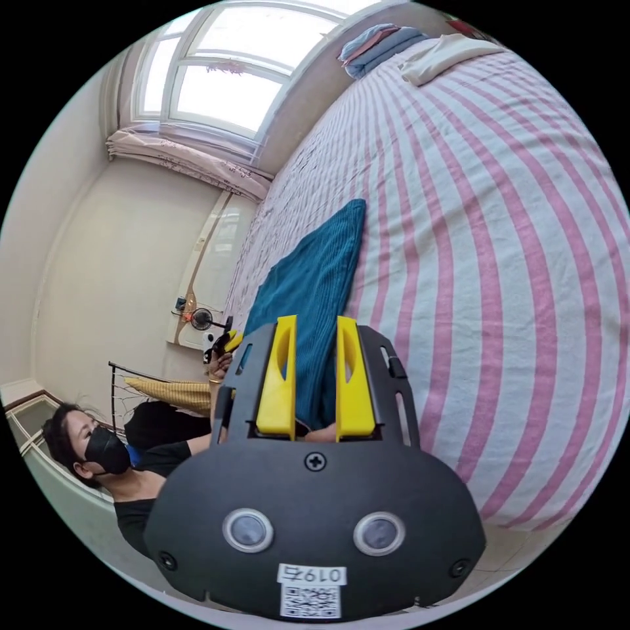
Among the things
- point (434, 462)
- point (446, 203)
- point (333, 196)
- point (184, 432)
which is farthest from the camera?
point (184, 432)

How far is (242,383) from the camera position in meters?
0.073

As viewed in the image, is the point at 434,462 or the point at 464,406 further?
the point at 464,406

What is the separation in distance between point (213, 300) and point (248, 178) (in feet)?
5.381

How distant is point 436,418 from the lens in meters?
0.116

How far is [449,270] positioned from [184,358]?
2.391 metres

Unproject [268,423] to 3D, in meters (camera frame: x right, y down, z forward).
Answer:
(-0.019, 0.038, 0.061)

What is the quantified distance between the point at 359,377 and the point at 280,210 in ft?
3.934

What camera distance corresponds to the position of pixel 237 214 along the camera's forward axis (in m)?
2.158

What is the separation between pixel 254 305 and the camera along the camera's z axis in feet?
2.471

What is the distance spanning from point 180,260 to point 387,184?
8.089ft

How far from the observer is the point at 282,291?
486 mm

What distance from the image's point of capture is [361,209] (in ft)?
0.879

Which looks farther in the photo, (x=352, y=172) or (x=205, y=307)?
(x=205, y=307)

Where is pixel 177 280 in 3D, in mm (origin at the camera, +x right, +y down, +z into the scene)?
(-1683, -484, 1808)

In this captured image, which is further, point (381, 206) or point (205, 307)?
point (205, 307)

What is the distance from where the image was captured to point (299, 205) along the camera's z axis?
662 millimetres

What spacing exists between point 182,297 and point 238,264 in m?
0.769

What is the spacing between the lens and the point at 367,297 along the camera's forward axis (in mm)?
231

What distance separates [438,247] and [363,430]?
18.1 cm

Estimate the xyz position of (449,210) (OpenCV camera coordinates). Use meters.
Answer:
(0.133, -0.111, 0.139)

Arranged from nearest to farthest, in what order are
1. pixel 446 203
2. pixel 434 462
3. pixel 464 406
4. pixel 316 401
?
pixel 434 462, pixel 464 406, pixel 446 203, pixel 316 401

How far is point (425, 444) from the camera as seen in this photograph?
0.116 meters
